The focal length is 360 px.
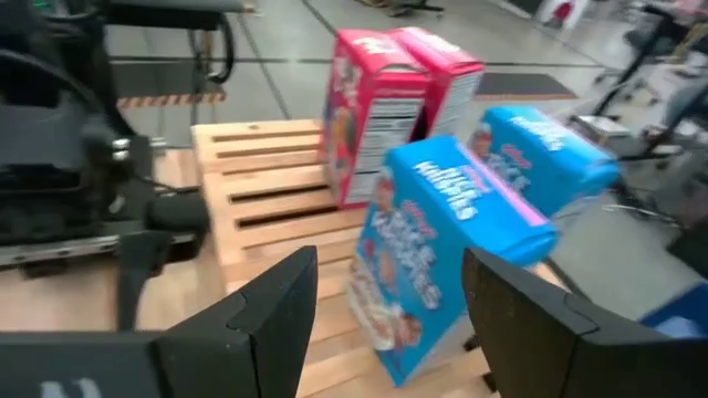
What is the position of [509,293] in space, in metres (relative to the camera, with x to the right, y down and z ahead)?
(0.033, 0.020, 0.077)

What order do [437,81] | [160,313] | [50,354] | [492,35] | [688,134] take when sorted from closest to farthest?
1. [50,354]
2. [437,81]
3. [160,313]
4. [688,134]
5. [492,35]

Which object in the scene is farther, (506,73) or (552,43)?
(552,43)

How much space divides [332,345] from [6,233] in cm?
19.8

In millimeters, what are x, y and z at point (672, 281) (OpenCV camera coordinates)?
(1744, 442, 1943)

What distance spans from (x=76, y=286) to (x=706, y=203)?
3.192m

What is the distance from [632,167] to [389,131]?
330.5cm

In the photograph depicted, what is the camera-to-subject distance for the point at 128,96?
195.3 cm

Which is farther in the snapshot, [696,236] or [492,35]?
[492,35]

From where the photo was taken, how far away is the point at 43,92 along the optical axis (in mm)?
212

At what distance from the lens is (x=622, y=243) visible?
82.80 inches

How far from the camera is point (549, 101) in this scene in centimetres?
321.3

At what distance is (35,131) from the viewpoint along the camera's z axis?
0.178 metres

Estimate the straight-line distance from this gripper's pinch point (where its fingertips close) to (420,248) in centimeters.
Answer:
5.5

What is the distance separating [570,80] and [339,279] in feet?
14.048

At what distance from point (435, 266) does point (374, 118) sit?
0.398ft

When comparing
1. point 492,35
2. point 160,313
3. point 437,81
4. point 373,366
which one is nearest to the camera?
point 373,366

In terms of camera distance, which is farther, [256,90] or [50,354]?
[256,90]

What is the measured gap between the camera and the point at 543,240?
14.1cm

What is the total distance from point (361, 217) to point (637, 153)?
10.772ft

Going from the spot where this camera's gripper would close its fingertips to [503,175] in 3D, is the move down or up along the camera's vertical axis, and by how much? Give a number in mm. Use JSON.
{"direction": "up", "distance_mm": 35}

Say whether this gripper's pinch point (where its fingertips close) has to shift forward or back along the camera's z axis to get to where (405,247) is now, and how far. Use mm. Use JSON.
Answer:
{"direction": "forward", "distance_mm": 61}

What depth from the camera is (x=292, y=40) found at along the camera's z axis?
3046 millimetres

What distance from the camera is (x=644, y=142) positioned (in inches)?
114.60

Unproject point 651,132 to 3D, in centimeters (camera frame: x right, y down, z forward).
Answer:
(254.5, -60.0, 303.8)

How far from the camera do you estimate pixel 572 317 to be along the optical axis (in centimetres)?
6.3

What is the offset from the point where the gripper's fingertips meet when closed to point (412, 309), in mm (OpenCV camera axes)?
(17, 35, 67)
